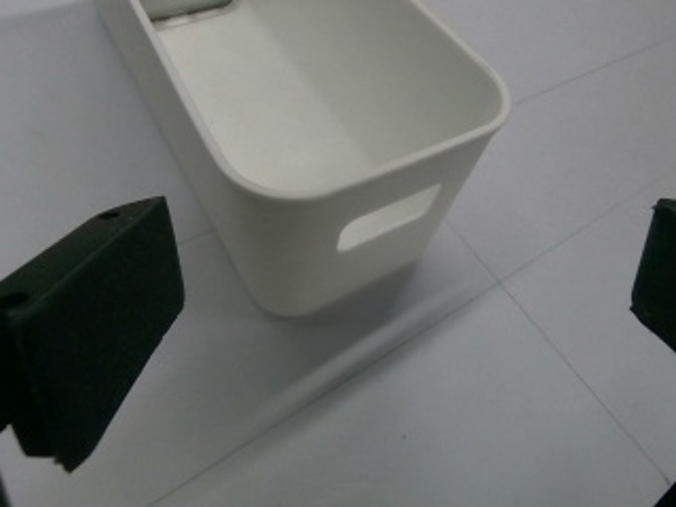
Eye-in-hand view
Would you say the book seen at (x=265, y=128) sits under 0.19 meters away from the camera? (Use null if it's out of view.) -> null
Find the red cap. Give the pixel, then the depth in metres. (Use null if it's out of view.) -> null
